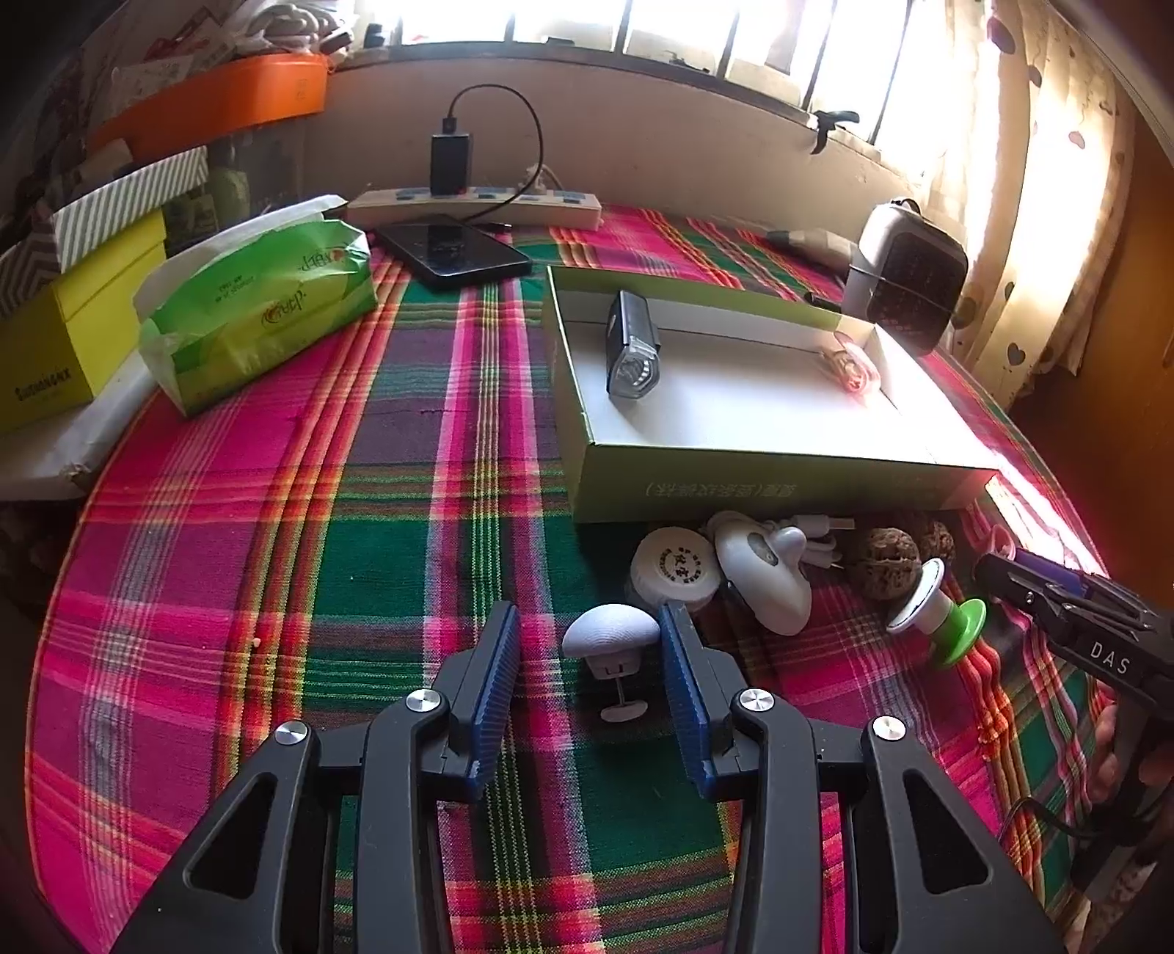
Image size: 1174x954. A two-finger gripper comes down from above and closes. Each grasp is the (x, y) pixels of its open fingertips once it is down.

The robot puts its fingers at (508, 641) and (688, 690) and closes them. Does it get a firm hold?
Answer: Yes

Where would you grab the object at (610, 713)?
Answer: [[530, 625], [666, 699]]

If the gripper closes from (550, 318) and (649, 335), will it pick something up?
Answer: No

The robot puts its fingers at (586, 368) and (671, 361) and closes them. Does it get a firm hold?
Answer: Yes

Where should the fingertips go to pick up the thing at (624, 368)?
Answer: [[585, 348], [672, 364]]

